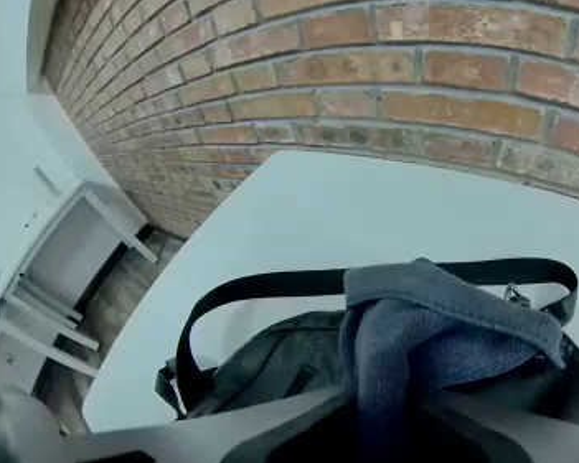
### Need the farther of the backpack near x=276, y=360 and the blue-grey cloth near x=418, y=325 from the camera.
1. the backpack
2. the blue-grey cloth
1

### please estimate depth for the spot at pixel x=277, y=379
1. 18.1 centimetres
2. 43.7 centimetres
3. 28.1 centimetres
1

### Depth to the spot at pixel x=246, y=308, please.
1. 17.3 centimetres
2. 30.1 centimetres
2

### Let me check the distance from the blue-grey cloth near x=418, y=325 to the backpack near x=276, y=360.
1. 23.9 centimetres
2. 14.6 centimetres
2

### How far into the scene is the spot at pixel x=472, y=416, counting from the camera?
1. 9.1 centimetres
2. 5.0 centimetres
2

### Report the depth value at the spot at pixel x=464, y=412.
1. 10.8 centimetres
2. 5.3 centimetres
2

